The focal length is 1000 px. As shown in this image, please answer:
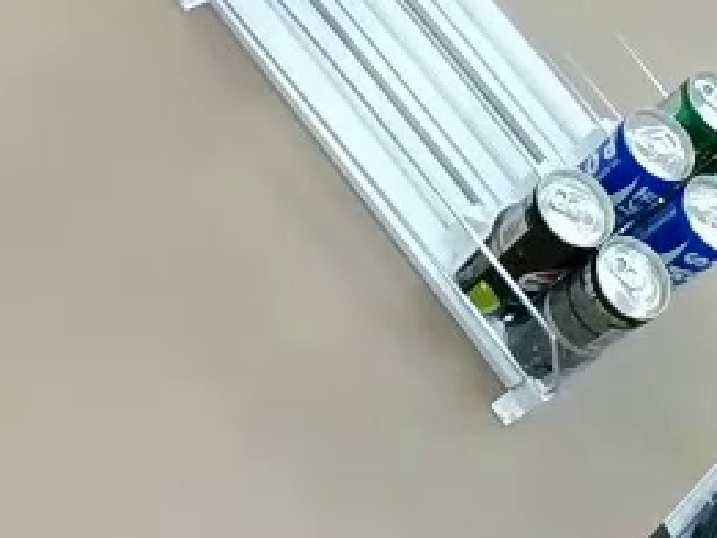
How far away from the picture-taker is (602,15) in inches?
33.08

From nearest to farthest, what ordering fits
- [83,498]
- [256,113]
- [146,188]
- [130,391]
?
[83,498] < [130,391] < [146,188] < [256,113]

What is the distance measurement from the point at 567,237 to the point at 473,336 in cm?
12.2

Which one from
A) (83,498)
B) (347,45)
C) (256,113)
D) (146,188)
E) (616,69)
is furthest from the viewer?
(616,69)

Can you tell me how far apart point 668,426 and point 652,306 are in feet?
0.55

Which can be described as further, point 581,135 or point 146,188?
point 581,135

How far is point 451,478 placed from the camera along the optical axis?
613 mm

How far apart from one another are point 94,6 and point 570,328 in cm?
38.3

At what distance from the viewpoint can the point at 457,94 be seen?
73.1 centimetres

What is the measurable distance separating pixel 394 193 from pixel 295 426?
17.9cm

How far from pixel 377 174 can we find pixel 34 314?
0.25 metres

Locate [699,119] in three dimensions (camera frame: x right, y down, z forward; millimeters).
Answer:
(222, -98, 618)

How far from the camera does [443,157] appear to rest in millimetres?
703

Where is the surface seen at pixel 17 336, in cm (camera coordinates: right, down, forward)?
(-19.6, 3.8, 55.0)

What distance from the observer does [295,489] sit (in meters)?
0.57

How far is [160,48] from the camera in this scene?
66.2cm

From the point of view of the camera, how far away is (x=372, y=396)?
615mm

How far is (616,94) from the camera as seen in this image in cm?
80.4

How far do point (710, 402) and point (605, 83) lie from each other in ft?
0.91

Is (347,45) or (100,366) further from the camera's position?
(347,45)

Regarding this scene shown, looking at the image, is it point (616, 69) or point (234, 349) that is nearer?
point (234, 349)

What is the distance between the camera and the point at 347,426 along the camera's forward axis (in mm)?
601

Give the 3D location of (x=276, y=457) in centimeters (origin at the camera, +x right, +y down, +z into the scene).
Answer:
(-4.8, 11.1, 57.7)
